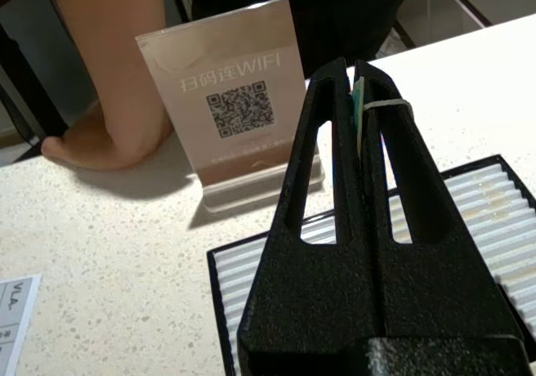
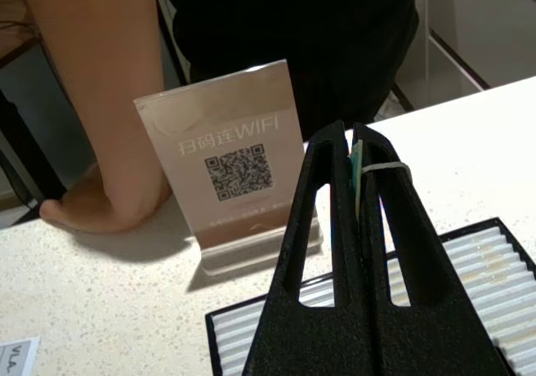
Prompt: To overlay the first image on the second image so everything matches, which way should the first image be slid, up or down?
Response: Down.

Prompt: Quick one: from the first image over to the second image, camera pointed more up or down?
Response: Up.

